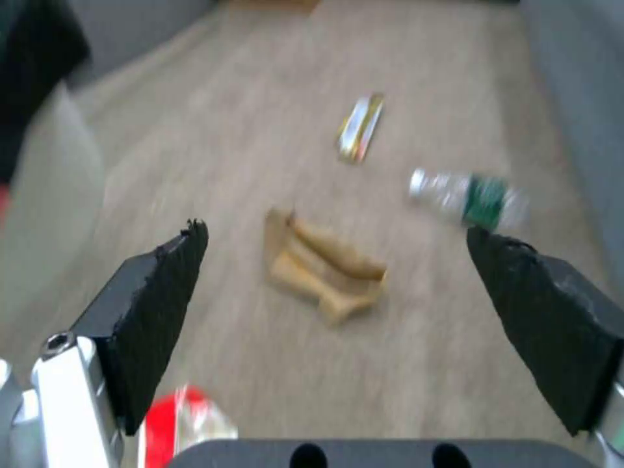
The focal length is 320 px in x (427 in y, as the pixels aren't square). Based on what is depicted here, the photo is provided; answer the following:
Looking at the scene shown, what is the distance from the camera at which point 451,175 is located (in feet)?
2.037

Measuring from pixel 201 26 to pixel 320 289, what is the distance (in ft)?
3.503

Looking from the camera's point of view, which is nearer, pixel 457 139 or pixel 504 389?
pixel 504 389

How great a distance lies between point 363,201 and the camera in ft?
1.901

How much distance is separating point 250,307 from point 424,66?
786 mm

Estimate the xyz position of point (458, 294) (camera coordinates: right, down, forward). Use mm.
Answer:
(210, 64, 457)

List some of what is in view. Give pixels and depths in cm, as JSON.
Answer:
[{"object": "paper bag", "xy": [325, 273], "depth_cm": 44.1}]

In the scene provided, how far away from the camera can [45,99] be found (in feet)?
0.815

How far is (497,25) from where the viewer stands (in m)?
1.149

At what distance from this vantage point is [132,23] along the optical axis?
962 millimetres

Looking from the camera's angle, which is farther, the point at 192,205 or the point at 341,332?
the point at 192,205

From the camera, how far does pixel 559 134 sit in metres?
0.704

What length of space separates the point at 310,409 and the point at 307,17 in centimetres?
116.6

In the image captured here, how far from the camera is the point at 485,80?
0.876 meters

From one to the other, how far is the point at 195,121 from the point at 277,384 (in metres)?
0.562

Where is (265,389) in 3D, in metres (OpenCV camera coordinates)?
(-0.058, 0.139, 0.380)

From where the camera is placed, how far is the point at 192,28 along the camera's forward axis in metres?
1.166
